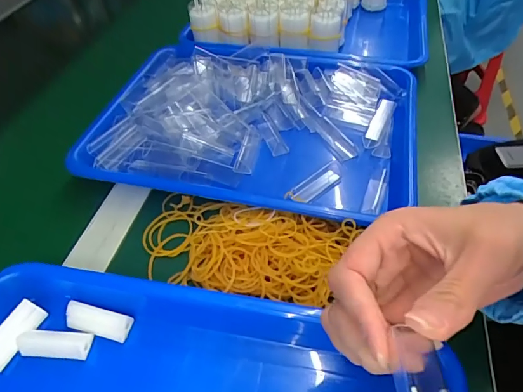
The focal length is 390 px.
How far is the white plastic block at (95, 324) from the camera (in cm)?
27.8
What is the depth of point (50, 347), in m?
0.261
